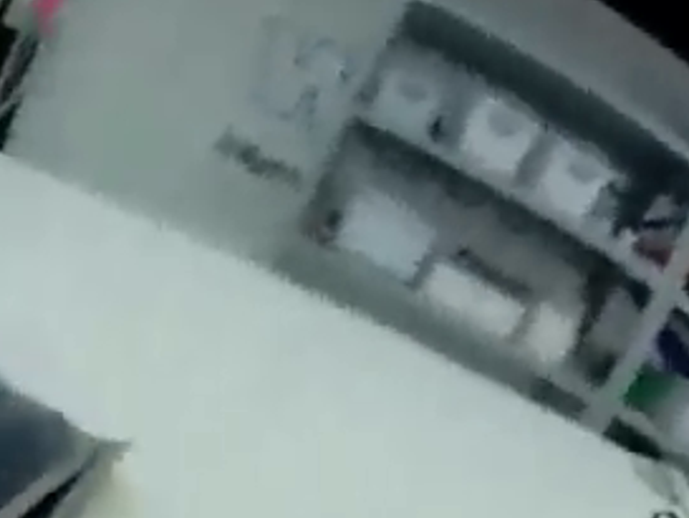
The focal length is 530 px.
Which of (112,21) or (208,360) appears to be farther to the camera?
(112,21)

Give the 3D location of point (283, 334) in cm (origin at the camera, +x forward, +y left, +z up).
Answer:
(64.0, 7.3, -9.1)

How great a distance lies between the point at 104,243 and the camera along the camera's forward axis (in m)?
0.666

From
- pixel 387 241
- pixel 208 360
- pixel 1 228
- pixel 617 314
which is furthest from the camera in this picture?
pixel 617 314

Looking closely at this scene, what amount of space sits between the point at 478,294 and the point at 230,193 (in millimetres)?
1290

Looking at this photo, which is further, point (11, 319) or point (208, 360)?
point (208, 360)

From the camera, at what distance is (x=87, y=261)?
0.566 meters

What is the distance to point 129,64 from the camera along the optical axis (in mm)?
2521

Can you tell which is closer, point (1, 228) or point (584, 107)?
point (1, 228)

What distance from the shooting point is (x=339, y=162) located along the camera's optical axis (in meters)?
2.589

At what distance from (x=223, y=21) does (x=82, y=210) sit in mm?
2101

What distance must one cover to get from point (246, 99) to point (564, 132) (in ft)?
5.230

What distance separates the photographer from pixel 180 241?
0.888 m

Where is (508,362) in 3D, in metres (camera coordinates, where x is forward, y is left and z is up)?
(2.595, -0.838, -0.501)

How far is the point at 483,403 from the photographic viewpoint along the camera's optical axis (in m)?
0.763

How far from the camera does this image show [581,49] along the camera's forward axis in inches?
98.97

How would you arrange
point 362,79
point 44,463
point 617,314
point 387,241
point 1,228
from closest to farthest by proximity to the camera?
point 44,463 → point 1,228 → point 362,79 → point 387,241 → point 617,314

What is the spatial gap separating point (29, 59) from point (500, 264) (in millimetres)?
2647

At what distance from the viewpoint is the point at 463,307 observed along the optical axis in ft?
7.551

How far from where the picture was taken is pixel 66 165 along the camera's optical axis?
2568mm

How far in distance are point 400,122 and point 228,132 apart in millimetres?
981

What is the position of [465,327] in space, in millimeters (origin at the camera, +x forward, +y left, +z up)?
(2217, -514, -278)

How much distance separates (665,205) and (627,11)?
108.4 centimetres
